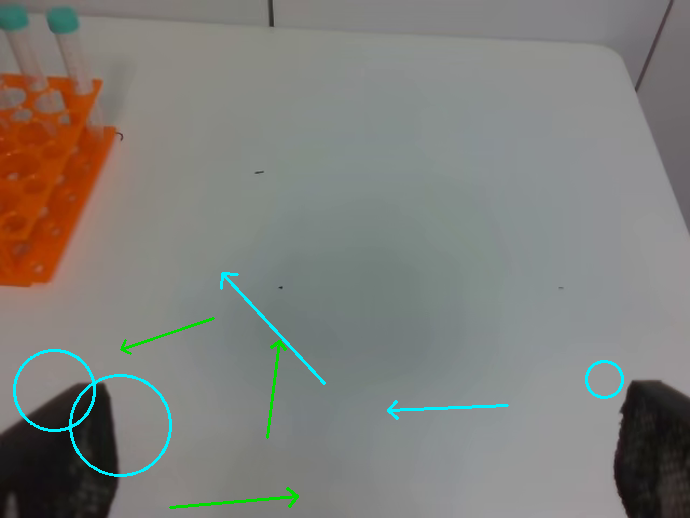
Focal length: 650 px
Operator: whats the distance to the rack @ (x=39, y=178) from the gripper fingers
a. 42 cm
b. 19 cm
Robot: a.
